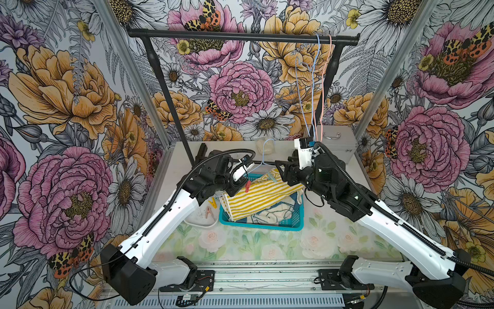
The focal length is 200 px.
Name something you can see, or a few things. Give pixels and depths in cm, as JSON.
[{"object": "pink clothespin on blue towel", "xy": [208, 210], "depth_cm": 93.3}]
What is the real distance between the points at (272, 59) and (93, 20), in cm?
68.8
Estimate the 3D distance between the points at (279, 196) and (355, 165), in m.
0.59
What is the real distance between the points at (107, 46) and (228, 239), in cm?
92.6
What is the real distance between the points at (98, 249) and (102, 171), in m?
0.28
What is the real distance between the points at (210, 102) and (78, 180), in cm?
66.4
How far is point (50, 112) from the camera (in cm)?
54.7
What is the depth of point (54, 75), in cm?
55.6
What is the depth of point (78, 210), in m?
0.63
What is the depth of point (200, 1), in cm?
73.7
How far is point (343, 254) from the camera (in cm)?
82.3
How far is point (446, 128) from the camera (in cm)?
68.1
